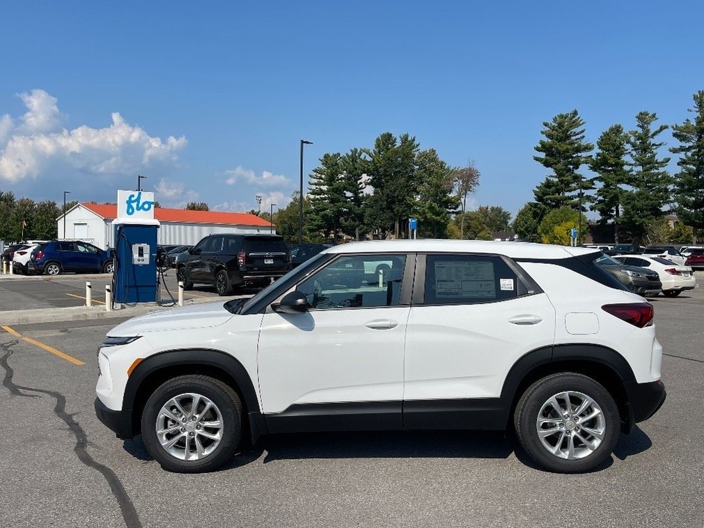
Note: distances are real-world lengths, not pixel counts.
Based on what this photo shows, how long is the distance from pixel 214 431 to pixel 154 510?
0.74 meters

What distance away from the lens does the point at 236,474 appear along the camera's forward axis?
4.42m

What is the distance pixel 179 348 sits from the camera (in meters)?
4.38

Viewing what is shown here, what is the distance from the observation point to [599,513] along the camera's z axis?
12.4ft

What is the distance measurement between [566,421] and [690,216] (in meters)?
64.9

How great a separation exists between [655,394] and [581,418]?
23.0 inches

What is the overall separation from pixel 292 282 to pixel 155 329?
105 centimetres

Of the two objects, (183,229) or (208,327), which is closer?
(208,327)

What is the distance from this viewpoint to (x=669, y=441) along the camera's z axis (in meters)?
5.15

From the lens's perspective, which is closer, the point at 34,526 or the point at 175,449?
the point at 34,526

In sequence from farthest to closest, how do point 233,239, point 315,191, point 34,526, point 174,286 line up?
point 315,191
point 174,286
point 233,239
point 34,526

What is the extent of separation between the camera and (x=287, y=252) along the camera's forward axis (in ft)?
61.6

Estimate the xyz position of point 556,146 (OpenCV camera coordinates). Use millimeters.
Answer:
(22535, -12960, 67575)

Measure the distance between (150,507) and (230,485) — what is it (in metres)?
0.57

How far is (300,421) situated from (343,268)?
3.80 ft

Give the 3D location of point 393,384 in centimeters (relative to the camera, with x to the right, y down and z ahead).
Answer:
(30, 86, 438)

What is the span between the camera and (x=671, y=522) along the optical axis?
366 centimetres

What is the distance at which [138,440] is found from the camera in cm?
520

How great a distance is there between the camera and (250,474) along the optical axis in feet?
14.5

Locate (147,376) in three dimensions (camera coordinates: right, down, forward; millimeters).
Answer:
(-1472, 809, 4398)

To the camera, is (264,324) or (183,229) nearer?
(264,324)

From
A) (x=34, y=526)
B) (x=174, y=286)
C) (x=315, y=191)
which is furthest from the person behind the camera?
(x=315, y=191)

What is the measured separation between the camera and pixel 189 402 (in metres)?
4.45
